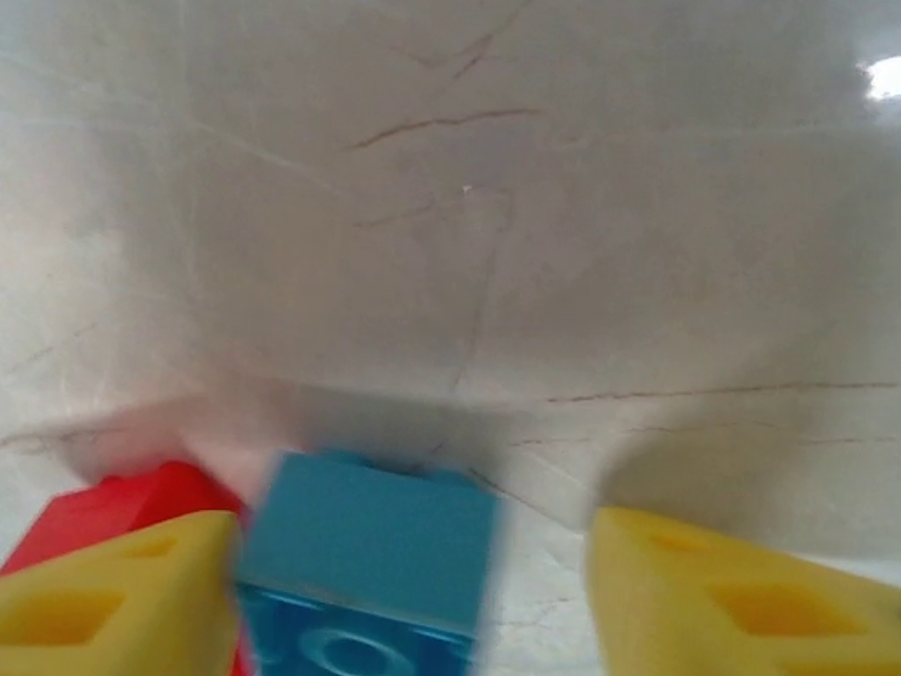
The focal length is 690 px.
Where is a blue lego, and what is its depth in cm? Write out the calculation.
Pixel: (360, 580)
Endpoints: (239, 560), (480, 601)
Size in pixels = sqrt((480 - 239)**2 + (601 - 560)**2) = 244 px
Real size ~ 2.9 cm
Depth = focal length * real size / size in pixels = 690 * 2.9 / 244 = 8.2 cm
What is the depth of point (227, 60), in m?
0.07
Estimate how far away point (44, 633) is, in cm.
7.0
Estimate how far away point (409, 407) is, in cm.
9.0
